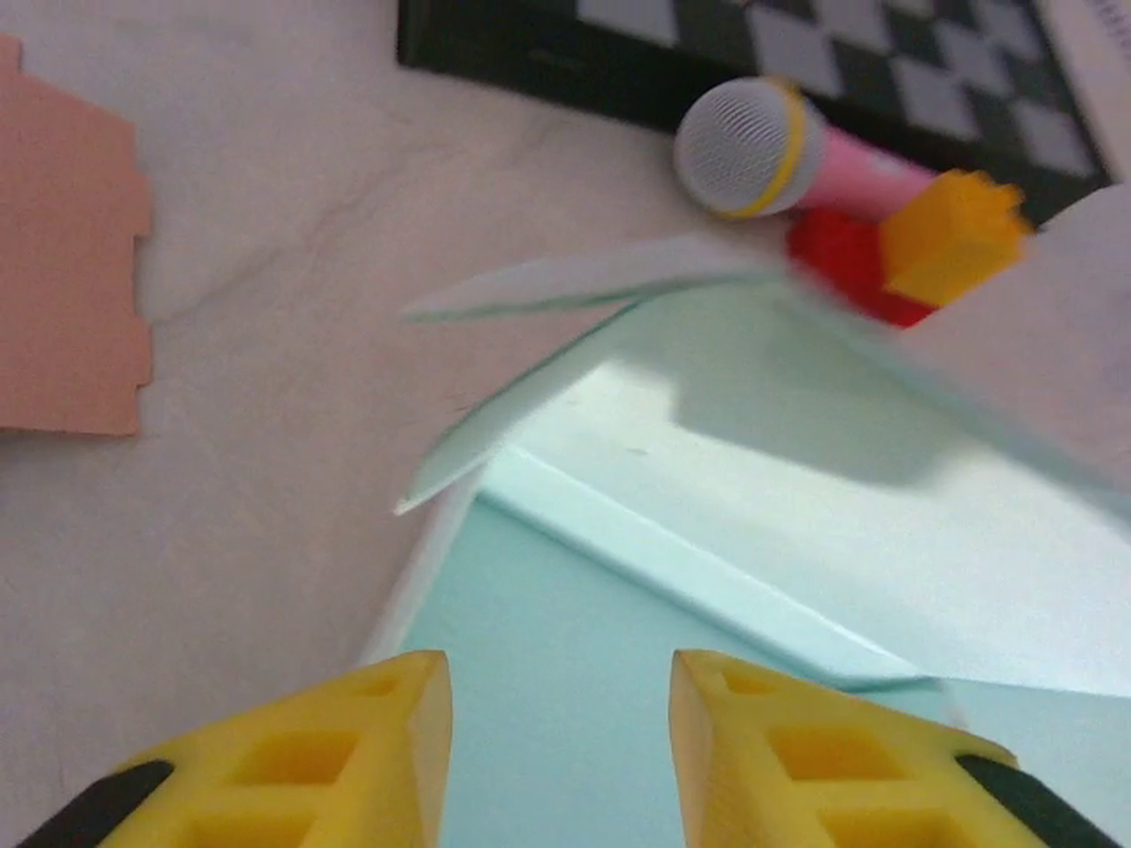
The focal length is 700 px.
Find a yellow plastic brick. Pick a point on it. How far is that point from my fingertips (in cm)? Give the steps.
Where the fingertips would meet: at (561, 688), depth ~ 9.3 cm
Yellow plastic brick: at (960, 234), depth ~ 25.4 cm
Ahead = object depth - fingertip depth = 25.4 - 9.3 = 16.1 cm
Right of the fingertips ~ 14.9 cm
Down from the fingertips ~ -10.6 cm
Straight-line distance = sqrt(ahead**2 + right**2 + down**2) = sqrt(16.1**2 + 14.9**2 + (-10.6)**2) = 24.4 cm
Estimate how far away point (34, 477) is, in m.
0.170
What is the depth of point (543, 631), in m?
0.202
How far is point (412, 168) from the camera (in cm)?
24.6
